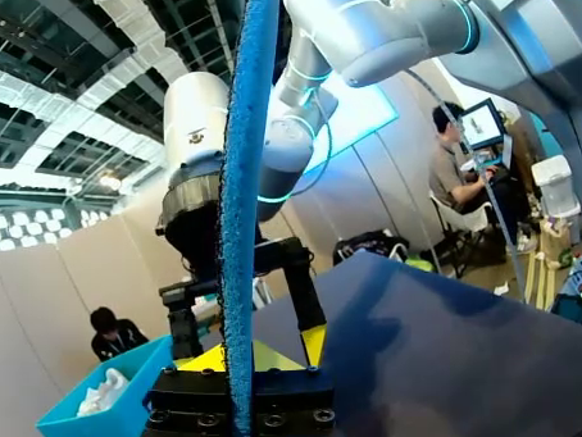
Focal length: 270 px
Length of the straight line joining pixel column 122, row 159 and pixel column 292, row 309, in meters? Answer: ~6.920 m
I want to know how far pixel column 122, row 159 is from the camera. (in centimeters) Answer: Roughly 591.1 cm from the viewpoint.
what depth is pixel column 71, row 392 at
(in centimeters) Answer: 41.4 cm, roughly.
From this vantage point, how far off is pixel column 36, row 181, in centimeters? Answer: 402.5 cm.
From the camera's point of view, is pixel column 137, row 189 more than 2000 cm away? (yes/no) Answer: no
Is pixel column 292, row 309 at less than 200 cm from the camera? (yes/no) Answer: yes
